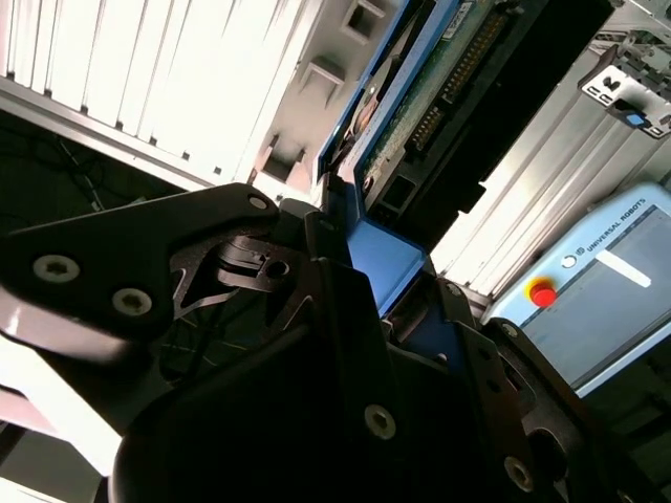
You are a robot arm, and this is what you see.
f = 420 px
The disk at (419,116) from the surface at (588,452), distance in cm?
9.6 cm
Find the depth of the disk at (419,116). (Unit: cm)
12.4 cm
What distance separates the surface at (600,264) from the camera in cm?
50.9 cm
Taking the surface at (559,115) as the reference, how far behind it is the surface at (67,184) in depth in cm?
92.3 cm
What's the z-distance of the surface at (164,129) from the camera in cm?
47.0 cm
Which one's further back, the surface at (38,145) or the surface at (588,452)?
the surface at (38,145)
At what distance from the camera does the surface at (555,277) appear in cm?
51.5 cm
